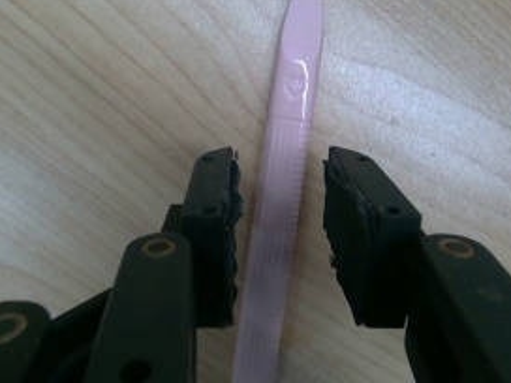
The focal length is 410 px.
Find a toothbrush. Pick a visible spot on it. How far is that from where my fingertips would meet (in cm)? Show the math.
Where the fingertips would meet: at (277, 181), depth ≈ 11.2 cm
Toothbrush: at (275, 222), depth ≈ 12.3 cm
Forward = object depth - fingertip depth = 12.3 - 11.2 = 1.1 cm
Right of the fingertips ≈ 0.0 cm
Down from the fingertips ≈ 1.3 cm
Total distance = sqrt(forward^2 + right^2 + down^2) = sqrt(1.1^2 + 0.0^2 + 1.3^2) = 1.7 cm
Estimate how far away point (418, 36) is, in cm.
11.8
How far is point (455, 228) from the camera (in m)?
0.122
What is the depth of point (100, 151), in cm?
12.6
